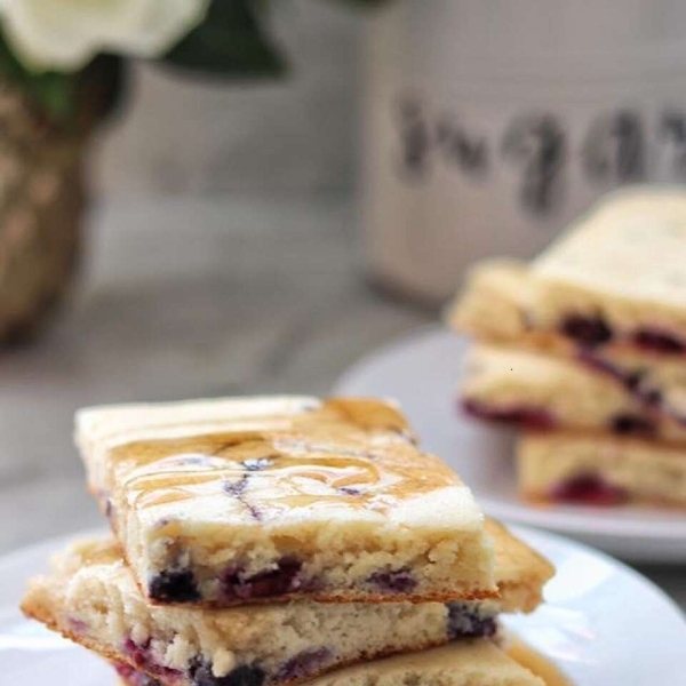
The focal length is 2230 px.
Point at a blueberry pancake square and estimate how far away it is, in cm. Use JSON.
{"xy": [282, 503], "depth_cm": 39.3}
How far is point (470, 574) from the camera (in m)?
0.398
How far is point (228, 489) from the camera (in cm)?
39.9
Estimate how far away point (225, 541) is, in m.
0.387
